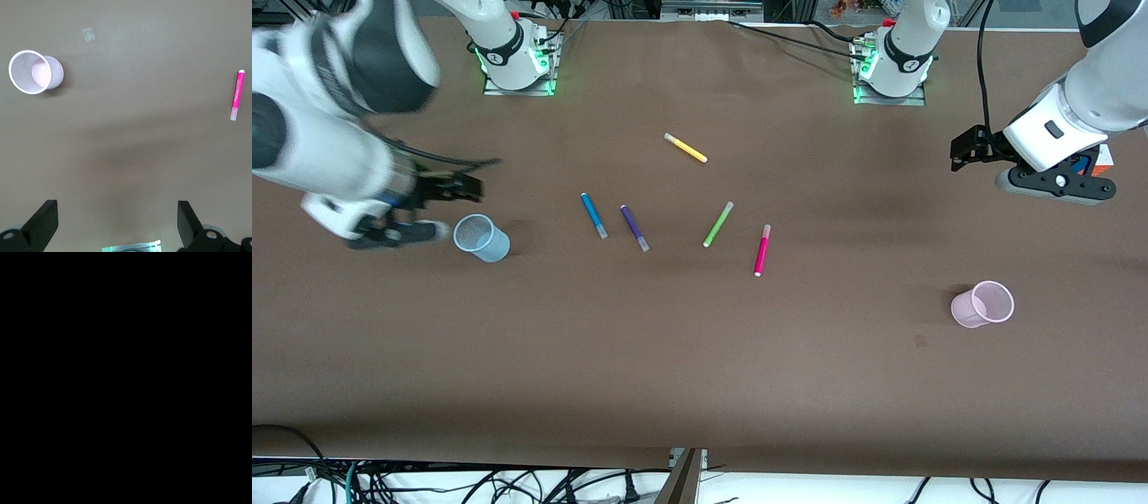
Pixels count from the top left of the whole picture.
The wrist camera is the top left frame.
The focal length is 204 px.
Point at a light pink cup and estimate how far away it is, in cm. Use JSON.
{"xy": [35, 72], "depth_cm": 51.0}
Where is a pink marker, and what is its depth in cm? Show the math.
Position in the image: (237, 95)
Edges: (233, 120), (241, 69)
Size in the image = √((241 - 233)² + (120 - 69)²) = 52 px
True size ≈ 13.5 cm
Distance from the camera = focal length × true size / size in the image = 204 × 13.5 / 52 = 53.0 cm
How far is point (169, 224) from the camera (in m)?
0.644
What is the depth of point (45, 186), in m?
0.603
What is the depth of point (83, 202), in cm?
61.9
